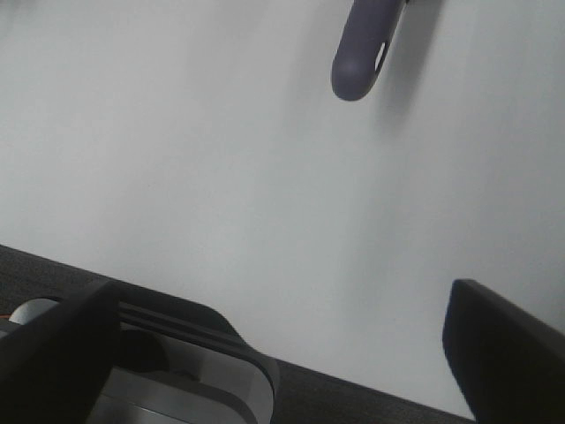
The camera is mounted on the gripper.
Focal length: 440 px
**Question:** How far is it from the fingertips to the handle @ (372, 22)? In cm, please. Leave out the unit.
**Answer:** 20.5

